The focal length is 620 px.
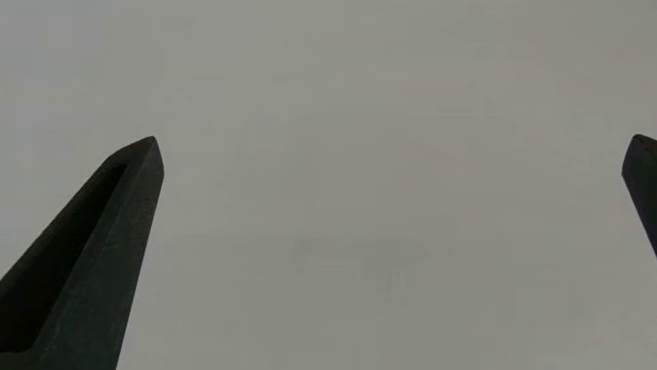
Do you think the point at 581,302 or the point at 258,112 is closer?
the point at 581,302

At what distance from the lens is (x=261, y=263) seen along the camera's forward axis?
242 millimetres

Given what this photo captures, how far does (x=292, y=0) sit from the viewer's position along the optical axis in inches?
16.32

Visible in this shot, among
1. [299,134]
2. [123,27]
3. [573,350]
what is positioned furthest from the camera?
[123,27]

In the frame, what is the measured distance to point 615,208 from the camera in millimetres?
259

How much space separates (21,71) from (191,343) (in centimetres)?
21.8

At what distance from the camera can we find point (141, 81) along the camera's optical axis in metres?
0.34

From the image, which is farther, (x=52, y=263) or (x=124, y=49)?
(x=124, y=49)

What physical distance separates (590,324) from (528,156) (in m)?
0.10

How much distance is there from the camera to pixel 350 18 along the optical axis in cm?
39.5

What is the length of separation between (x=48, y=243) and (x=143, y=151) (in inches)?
1.16

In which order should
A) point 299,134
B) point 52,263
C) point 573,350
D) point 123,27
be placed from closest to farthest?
point 52,263
point 573,350
point 299,134
point 123,27

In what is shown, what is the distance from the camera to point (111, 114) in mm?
318

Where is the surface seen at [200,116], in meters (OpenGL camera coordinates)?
(-0.065, 0.035, -0.315)

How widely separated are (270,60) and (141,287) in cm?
16.8

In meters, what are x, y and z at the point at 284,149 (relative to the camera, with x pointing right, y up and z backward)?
(-0.020, 0.017, -0.294)

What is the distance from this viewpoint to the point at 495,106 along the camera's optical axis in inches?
12.47

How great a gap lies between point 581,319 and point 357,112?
0.492 ft

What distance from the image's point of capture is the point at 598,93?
0.32m

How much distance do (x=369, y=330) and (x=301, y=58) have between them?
0.624ft

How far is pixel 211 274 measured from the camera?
0.24 metres

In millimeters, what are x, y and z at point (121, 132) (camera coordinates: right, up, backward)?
(-102, 26, -306)

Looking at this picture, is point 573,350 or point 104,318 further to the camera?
point 573,350
